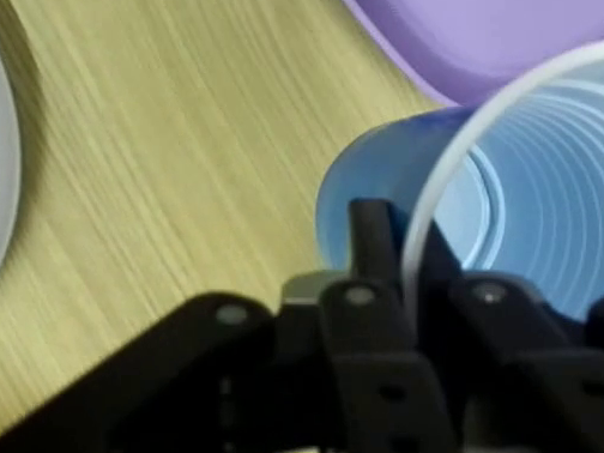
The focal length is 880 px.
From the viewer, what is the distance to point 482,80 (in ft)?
1.300

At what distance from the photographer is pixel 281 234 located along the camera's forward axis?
0.420 m

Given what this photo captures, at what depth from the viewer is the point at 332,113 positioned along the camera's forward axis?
1.320ft

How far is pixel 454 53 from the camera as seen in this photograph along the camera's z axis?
1.292 ft

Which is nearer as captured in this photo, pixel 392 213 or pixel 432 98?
pixel 392 213

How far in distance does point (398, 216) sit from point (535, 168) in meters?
0.087

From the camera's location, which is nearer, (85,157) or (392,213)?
(392,213)

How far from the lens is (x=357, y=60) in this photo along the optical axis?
1.296 ft

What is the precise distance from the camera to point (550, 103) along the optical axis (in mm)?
215

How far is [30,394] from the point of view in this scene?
444mm

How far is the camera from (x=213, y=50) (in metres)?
0.392

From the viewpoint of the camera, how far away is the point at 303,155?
40.8cm

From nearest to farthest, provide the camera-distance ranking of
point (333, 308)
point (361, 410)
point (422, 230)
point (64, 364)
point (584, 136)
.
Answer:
point (361, 410)
point (333, 308)
point (422, 230)
point (584, 136)
point (64, 364)

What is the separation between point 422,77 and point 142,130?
0.424 ft

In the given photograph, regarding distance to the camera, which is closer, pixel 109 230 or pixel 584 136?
pixel 584 136

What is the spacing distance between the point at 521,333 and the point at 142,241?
0.314 meters

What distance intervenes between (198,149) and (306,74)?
6.1 cm

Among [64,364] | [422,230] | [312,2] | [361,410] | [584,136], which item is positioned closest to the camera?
[361,410]

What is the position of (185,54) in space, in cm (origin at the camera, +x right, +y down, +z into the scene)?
(-5.3, -7.8, 39.2)

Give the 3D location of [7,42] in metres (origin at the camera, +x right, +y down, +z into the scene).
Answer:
(-0.135, -0.084, 0.389)

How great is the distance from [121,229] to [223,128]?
0.070 m

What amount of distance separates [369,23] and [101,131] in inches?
5.21

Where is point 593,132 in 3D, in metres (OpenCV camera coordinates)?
(0.067, -0.022, 0.209)
